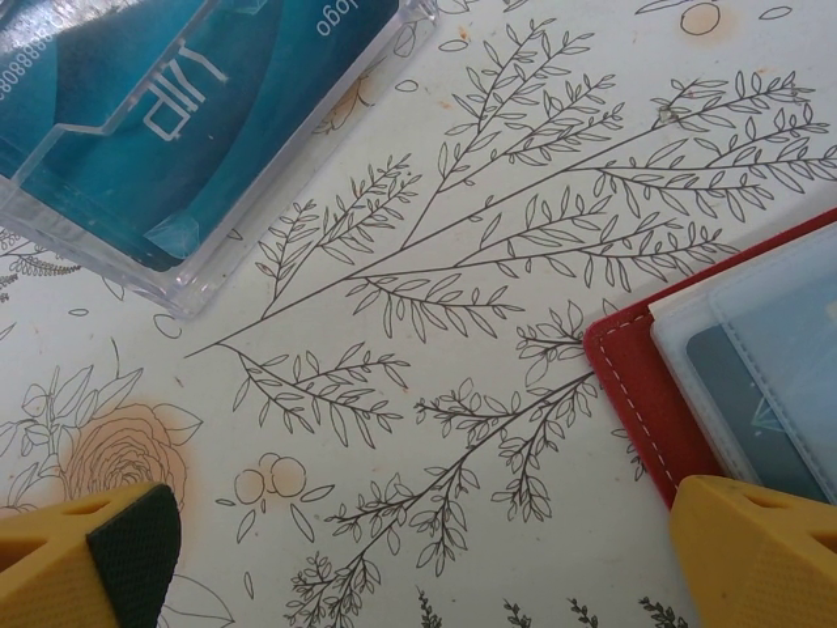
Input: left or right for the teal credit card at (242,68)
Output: left
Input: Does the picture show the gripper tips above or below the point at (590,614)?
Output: above
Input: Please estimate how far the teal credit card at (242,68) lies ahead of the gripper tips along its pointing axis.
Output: ~0.062 m
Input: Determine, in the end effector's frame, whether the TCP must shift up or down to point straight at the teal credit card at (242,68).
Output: up
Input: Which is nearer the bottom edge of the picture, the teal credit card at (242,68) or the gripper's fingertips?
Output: the gripper's fingertips
